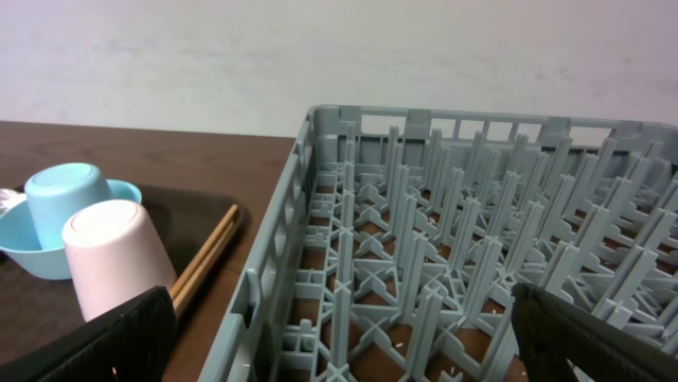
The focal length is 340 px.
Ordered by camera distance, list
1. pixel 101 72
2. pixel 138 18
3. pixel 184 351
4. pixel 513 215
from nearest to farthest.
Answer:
pixel 184 351, pixel 513 215, pixel 138 18, pixel 101 72

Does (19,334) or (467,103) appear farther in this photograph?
(467,103)

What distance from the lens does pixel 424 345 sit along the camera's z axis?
0.228 m

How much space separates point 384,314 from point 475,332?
2.98 inches

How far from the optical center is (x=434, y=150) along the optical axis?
45.8 cm

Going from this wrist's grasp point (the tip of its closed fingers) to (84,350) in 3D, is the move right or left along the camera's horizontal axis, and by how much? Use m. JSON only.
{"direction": "left", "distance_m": 0.048}

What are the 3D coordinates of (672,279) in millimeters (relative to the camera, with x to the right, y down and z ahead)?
(309, 83, 314)

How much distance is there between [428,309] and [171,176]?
0.408 meters

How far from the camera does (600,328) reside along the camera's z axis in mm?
67

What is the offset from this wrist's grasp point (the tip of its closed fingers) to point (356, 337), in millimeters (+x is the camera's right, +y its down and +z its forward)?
(16, 79, 169)

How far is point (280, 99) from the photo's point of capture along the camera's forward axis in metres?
0.587

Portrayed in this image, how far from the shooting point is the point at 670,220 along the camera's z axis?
0.287 meters

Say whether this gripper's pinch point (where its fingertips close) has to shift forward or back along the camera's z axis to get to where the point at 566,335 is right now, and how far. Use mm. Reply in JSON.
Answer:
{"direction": "back", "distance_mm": 25}

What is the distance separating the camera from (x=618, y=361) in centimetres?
5.9

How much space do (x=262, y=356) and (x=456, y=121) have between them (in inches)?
15.14

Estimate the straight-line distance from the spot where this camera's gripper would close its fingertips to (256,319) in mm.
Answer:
121

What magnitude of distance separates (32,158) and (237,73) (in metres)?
0.337

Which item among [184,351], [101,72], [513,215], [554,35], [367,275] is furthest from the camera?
[101,72]

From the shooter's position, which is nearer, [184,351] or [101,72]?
[184,351]

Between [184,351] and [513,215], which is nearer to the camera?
[184,351]

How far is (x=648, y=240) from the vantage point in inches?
11.67

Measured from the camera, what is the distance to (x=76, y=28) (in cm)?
55.9

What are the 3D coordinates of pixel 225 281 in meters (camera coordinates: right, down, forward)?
(-0.103, 0.086, 0.321)

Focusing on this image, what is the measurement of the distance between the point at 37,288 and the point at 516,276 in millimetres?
434

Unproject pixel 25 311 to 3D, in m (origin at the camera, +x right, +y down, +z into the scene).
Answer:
(-0.257, 0.101, 0.282)

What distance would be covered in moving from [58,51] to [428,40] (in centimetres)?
61.7

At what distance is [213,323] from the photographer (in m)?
0.282
